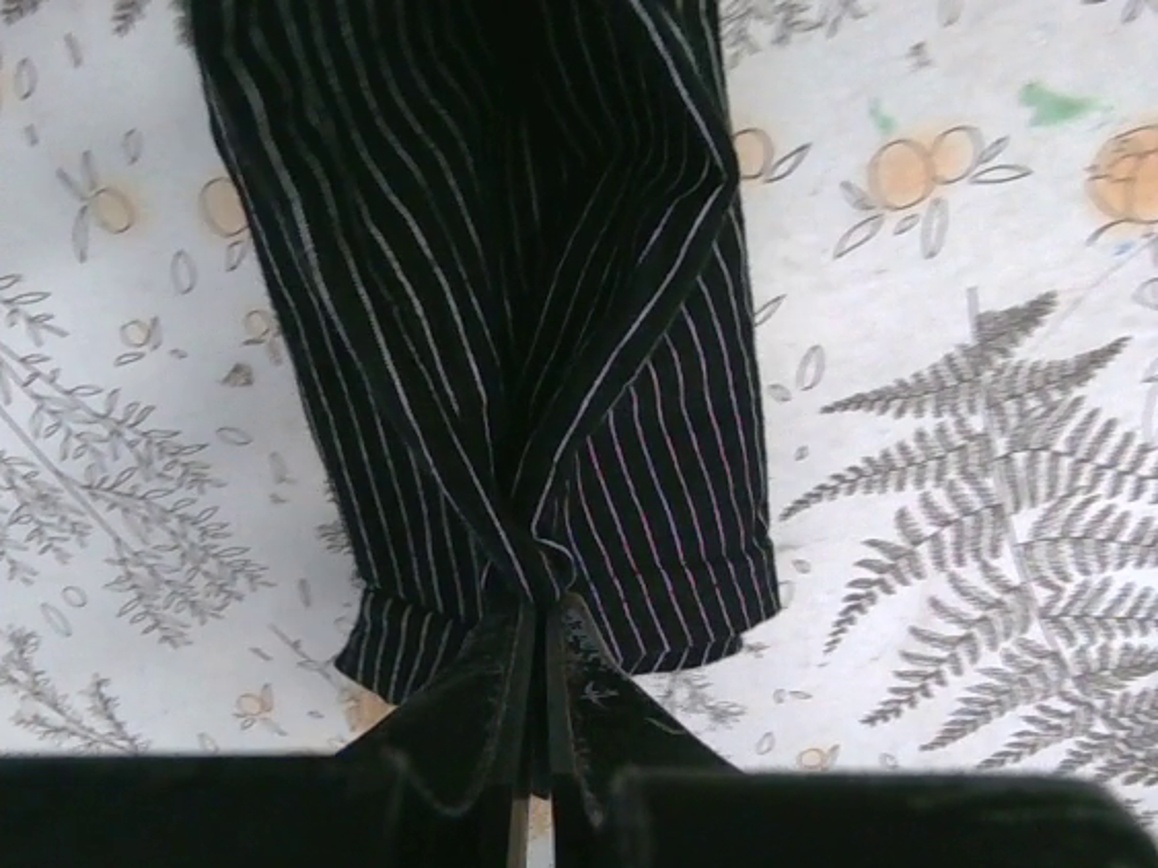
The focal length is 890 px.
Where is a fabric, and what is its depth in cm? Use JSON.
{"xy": [480, 155], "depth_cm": 16.2}
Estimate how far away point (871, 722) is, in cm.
23.9
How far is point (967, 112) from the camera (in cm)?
16.0
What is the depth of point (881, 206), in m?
0.170
